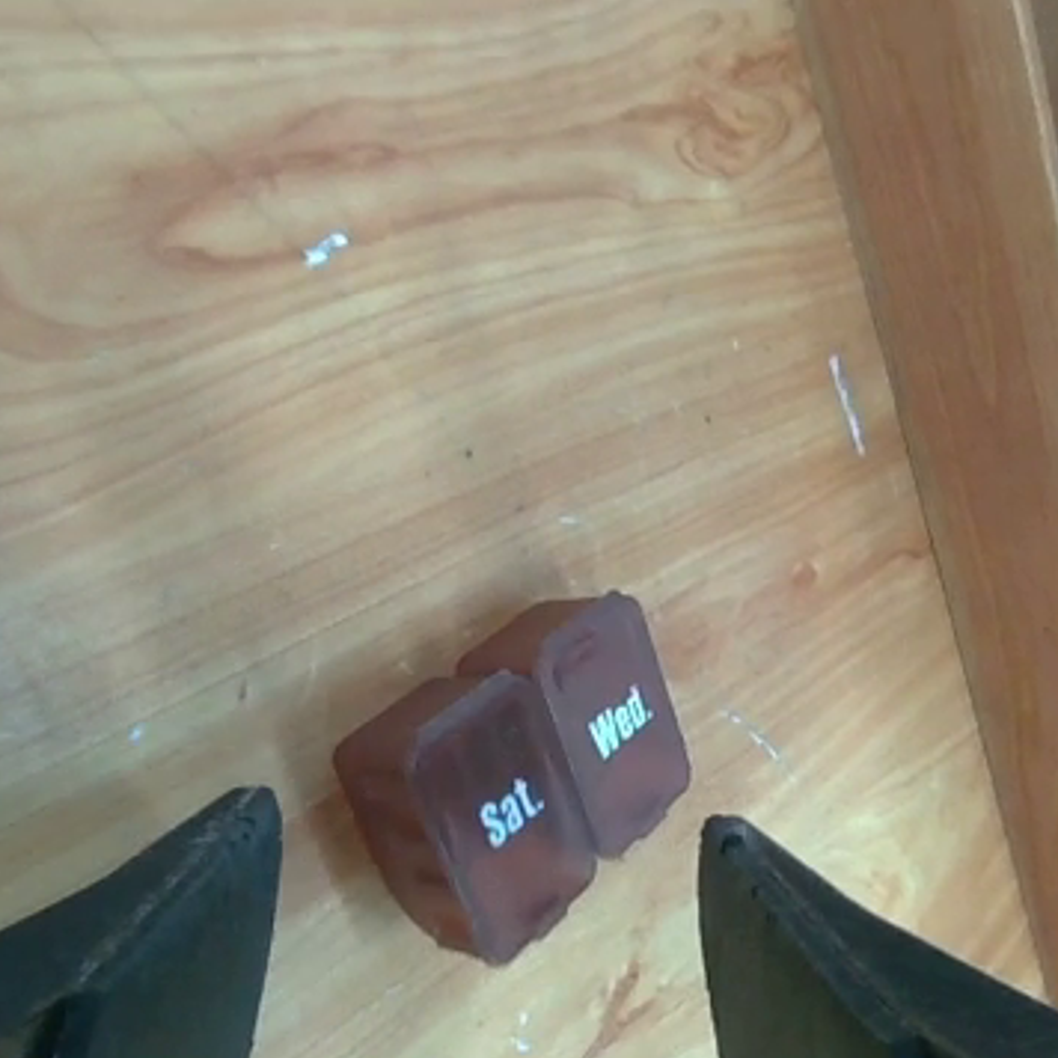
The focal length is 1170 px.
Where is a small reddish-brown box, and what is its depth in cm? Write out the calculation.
Pixel: (586, 652)
Edges: (526, 609), (673, 799)
Apparent span = sqrt((673 - 526)^2 + (799 - 609)^2) = 240 px
Physical span ≈ 4.2 cm
Depth = focal length * physical span / apparent span = 1170 * 4.2 / 240 = 20.5 cm
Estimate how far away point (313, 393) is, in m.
0.18
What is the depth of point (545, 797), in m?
0.18
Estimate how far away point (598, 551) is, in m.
0.22
